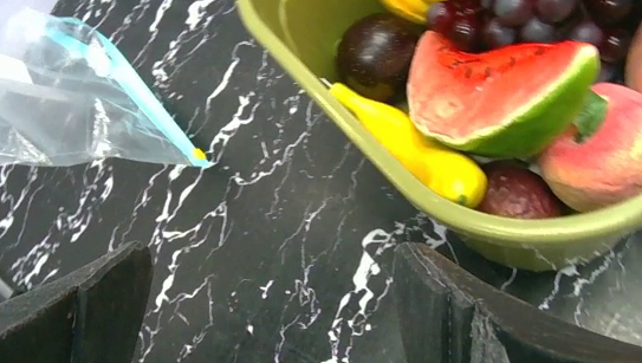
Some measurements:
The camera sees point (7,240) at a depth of 55.9 cm.
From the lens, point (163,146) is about 36.6 cm away.
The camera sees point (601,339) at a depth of 7.9 cm.
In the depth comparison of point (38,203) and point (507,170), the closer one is point (507,170).
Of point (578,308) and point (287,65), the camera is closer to point (287,65).
